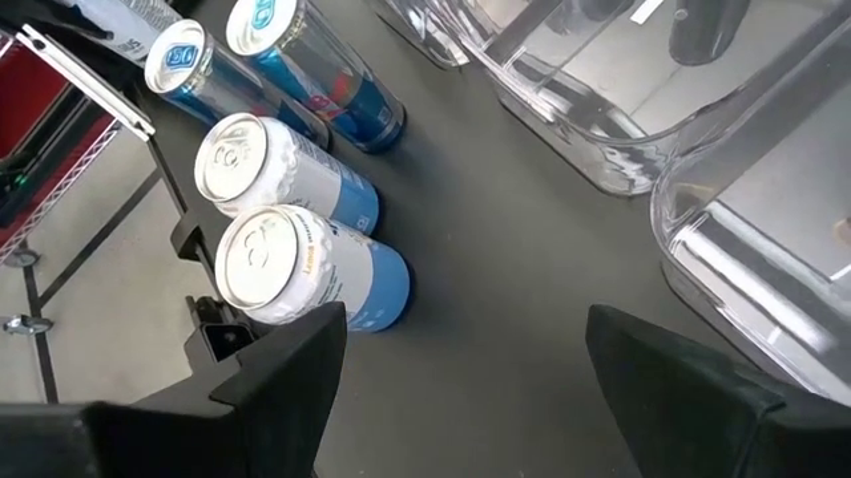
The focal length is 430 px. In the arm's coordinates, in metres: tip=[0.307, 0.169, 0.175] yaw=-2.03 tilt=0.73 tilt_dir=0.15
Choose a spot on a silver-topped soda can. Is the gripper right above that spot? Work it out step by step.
Silver-topped soda can: at (282, 35)
Spot straight below the gripper: (574, 327)
Gap right in the picture ≈ -0.125 m
Gap up in the picture ≈ 0.159 m
Picture right, in the arm's axes = (cos(yaw), sin(yaw)) = (cos(-2.03), sin(-2.03)) = (-0.443, -0.896)
Picture up, in the arm's axes = (-sin(yaw), cos(yaw)) = (0.896, -0.443)
Move = gap right × picture right + gap up × picture up = -0.125 × (-0.443, -0.896) + 0.159 × (0.896, -0.443) = (0.198, 0.042) m
Target = tip + move = (0.307, 0.169) + (0.198, 0.042) = (0.505, 0.211) m
Distance to move = √(0.198² + 0.042²) = 0.202 m
Lined up (within 0.02 m)? 0.202 ≥ 0.02, so no
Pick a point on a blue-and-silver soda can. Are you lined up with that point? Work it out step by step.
Blue-and-silver soda can: at (200, 77)
Spot straight below the gripper: (574, 327)
Gap right in the picture ≈ -0.195 m
Gap up in the picture ≈ 0.152 m
Picture right, in the arm's axes = (cos(yaw), sin(yaw)) = (cos(-2.03), sin(-2.03)) = (-0.443, -0.896)
Picture up, in the arm's axes = (-sin(yaw), cos(yaw)) = (0.896, -0.443)
Move = gap right × picture right + gap up × picture up = -0.195 × (-0.443, -0.896) + 0.152 × (0.896, -0.443) = (0.223, 0.107) m
Target = tip + move = (0.307, 0.169) + (0.223, 0.107) = (0.530, 0.276) m
Distance to move = √(0.223² + 0.107²) = 0.247 m
Lined up (within 0.02 m)? 0.247 ≥ 0.02, so no
